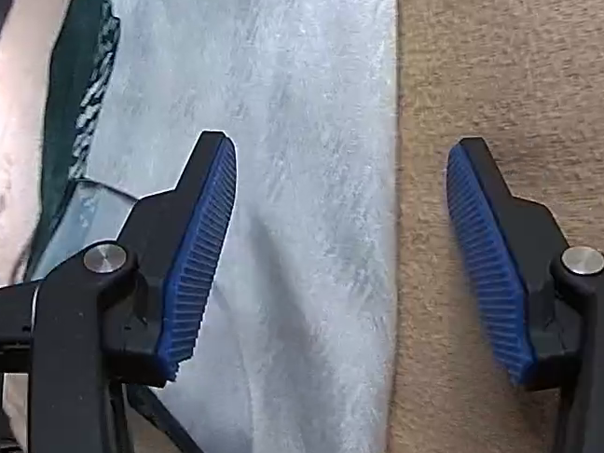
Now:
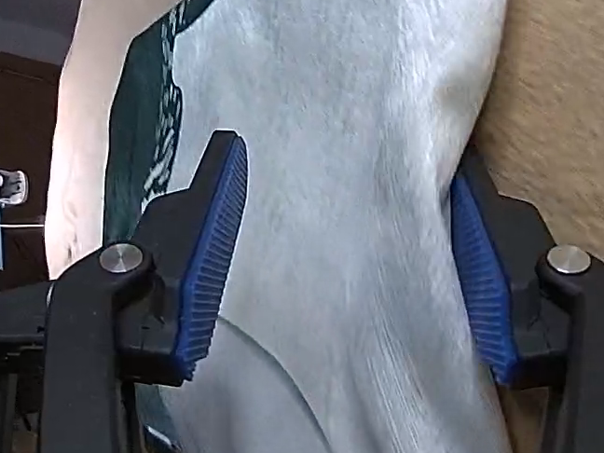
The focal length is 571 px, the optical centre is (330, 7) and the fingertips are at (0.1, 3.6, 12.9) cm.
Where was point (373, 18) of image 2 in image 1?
out of view
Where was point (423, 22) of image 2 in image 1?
out of view
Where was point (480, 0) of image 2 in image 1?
out of view
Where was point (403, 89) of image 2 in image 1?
[312, 4]
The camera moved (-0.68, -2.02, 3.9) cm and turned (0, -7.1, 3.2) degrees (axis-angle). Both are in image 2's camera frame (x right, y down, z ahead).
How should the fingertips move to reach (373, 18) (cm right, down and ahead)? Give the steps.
Match in image 1: out of view, so can't triangulate
Depth ~ 13.3 cm
Right of the camera = (x - centre x) * depth / focal length = (373 - 330) * 13.3 / 571 = 1.0 cm
Down from the camera = (y - centre y) * depth / focal length = (18 - 7) * 13.3 / 571 = 0.3 cm
From the fingertips = (right, down, depth) - fingertips = (1.0, 0.3, 13.3) - (0.1, 3.6, 12.9) = (0.9, -3.3, 0.4) cm
Would the fingertips close on that exact spot? no
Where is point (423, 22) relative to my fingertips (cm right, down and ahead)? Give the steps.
Match in image 1: out of view, so can't triangulate
Depth ~ 12.0 cm
Right of the camera = (x - centre x) * depth / focal length = (423 - 330) * 12.0 / 571 = 2.0 cm
Down from the camera = (y - centre y) * depth / focal length = (22 - 7) * 12.0 / 571 = 0.3 cm
From the fingertips = (right, down, depth) - fingertips = (2.0, 0.3, 12.0) - (0.1, 3.6, 12.9) = (1.9, -3.3, -0.9) cm
Would the fingertips close on that exact spot? no
